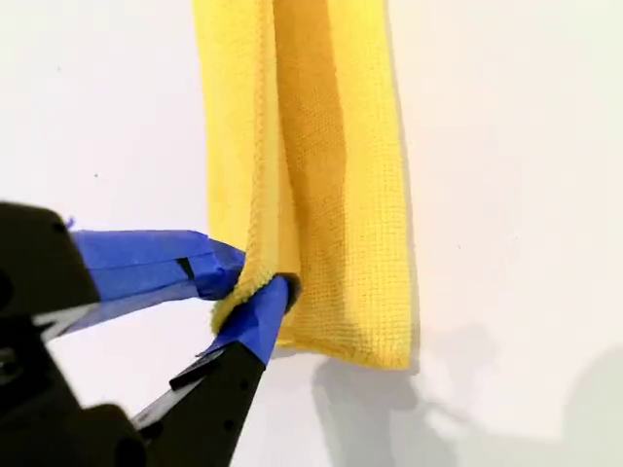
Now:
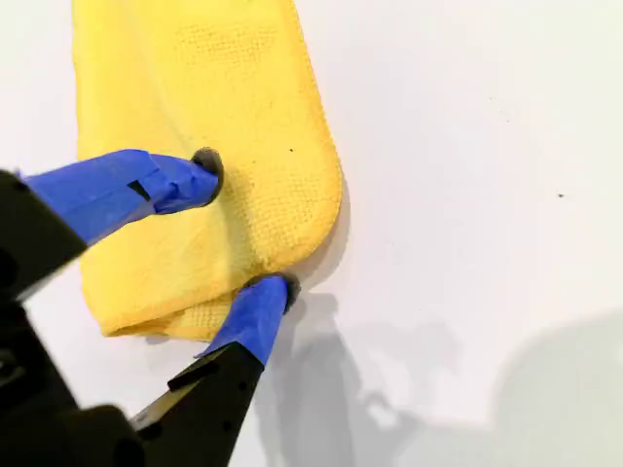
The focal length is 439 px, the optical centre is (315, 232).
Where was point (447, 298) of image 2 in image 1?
out of view
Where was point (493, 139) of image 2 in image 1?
out of view
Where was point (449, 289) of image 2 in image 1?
out of view
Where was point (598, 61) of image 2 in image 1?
out of view
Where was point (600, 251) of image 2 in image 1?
out of view
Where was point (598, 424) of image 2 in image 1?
out of view
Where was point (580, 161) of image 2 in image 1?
out of view
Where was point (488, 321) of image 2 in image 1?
out of view
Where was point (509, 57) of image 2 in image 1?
out of view
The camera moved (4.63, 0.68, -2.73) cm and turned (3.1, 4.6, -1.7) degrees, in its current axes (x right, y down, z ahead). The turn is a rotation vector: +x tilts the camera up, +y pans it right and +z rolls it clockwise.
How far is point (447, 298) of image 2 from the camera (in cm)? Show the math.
In image 1: out of view, so can't triangulate
Estimated depth ~ 13.1 cm
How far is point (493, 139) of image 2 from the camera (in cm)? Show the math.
In image 1: out of view, so can't triangulate
Estimated depth ~ 12.4 cm
